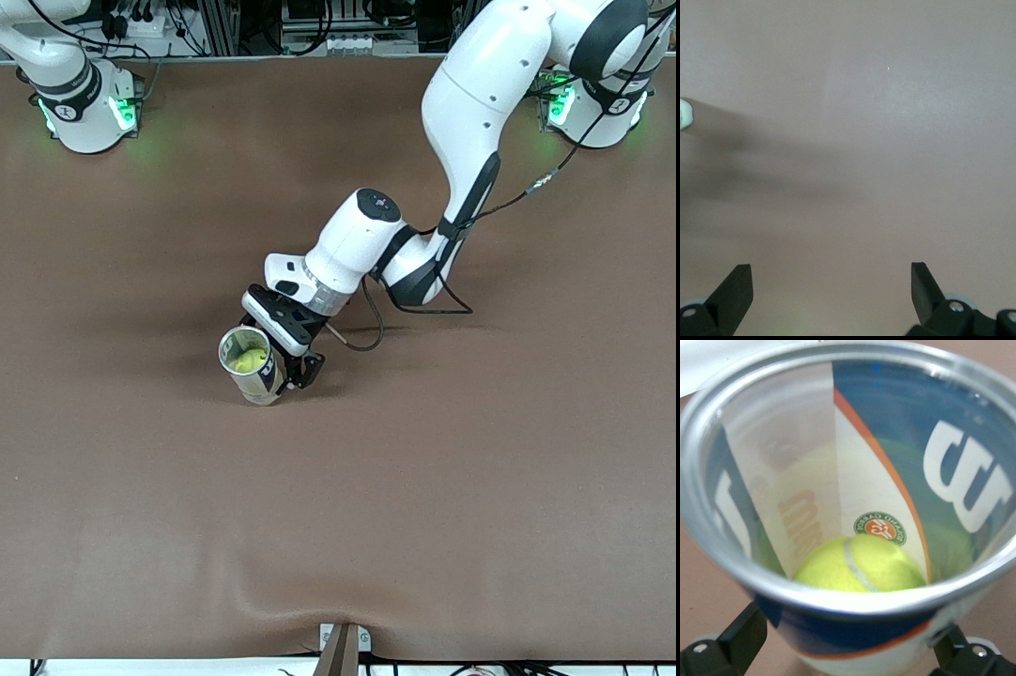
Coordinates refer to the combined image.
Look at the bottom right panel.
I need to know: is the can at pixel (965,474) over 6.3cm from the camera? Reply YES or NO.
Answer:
YES.
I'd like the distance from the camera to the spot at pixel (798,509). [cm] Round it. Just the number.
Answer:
17
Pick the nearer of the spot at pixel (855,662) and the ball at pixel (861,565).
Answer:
spot at pixel (855,662)
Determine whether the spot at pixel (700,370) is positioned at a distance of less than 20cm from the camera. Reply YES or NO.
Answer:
NO.
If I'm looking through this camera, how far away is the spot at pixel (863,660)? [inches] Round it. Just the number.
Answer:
4
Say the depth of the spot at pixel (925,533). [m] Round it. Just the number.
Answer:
0.17
